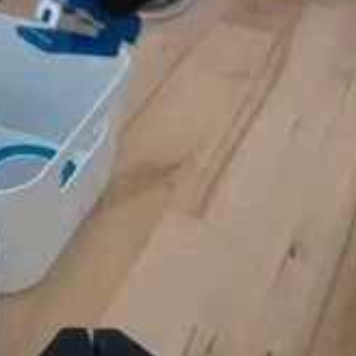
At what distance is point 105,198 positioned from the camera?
420 millimetres

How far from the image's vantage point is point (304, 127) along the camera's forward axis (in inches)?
19.09

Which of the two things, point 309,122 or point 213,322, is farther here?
point 309,122

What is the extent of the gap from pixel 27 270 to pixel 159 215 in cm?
9.3

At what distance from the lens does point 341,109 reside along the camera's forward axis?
50.2 cm

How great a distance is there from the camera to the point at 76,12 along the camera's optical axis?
209 millimetres

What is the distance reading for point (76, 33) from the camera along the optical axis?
215 mm

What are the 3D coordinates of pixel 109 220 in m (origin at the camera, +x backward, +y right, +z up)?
(-0.406, -0.040, -0.024)

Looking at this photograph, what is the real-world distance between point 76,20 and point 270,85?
0.321 metres

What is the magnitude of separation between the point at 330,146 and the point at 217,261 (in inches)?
5.01

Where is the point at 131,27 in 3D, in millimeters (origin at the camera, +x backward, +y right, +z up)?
(-225, -16, 47)

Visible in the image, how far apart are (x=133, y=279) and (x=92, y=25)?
18.8 cm

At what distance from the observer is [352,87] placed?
1.714ft

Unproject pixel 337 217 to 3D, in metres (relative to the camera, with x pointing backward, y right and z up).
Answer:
(-0.423, 0.087, -0.024)

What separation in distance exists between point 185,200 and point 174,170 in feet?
0.090

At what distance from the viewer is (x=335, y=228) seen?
41.7 cm

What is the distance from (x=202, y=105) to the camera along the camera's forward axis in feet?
1.630

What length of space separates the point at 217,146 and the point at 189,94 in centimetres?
5.9

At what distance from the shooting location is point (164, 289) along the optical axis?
0.371 metres
